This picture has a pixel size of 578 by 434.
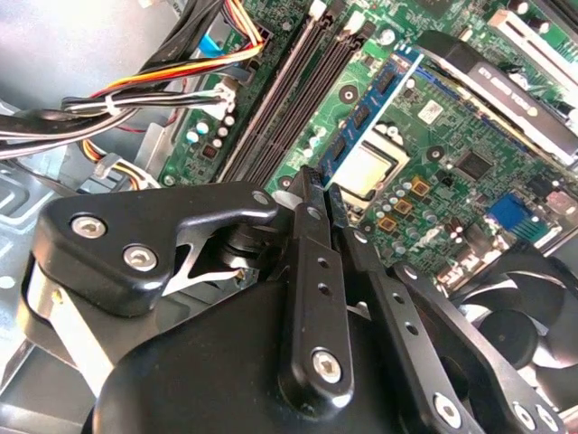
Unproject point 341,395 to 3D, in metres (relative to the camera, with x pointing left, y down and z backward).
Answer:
(-0.009, 0.031, -0.060)

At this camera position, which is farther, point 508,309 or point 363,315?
point 508,309

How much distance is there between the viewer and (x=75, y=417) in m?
0.225

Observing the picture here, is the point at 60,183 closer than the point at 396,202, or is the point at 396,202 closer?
the point at 60,183

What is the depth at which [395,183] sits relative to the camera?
260mm

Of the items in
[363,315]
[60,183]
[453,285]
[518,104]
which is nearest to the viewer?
[363,315]

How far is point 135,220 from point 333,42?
170 millimetres

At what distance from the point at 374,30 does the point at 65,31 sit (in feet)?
0.624

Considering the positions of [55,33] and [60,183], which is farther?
[55,33]

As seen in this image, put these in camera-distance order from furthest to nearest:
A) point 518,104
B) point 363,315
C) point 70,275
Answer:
point 518,104, point 363,315, point 70,275

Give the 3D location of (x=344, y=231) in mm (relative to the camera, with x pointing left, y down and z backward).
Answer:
(-20, 6, -126)

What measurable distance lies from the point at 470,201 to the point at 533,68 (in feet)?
0.316

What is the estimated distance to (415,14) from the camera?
201mm

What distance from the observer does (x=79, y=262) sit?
6.6 centimetres

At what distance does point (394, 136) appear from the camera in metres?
0.238

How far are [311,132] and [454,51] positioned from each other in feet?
0.353

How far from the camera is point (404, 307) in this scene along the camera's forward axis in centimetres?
9.0

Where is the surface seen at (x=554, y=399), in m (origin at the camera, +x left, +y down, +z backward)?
(-0.142, 0.098, -0.188)

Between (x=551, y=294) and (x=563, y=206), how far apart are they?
73 millimetres

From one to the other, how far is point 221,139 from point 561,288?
0.728 feet

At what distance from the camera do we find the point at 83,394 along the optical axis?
0.235m

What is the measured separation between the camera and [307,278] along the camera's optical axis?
8.5cm

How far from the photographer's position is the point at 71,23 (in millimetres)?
221
